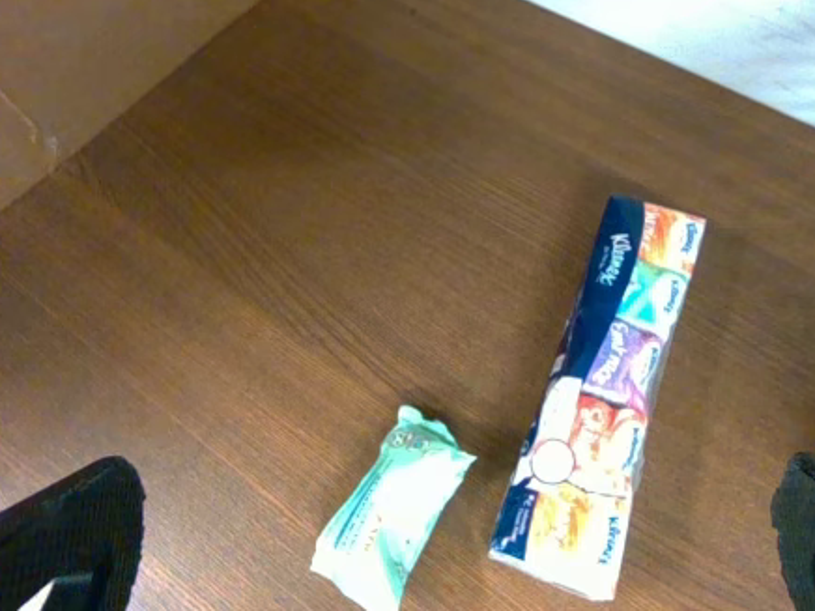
Q1. To approach the colourful tissue multipack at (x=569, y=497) from its side facing toward the gripper, should you come in from the left or right, in the camera's view?
1) left 2) right
A1. 1)

Q2. Would the colourful tissue multipack have to move leftward in the picture to reach its centre?
1) yes 2) no
A2. 1)

Q3. Viewing the camera frame correctly, on which side of the gripper is the small teal packet at (x=374, y=535), right or left?
1) right 2) left
A3. 2)

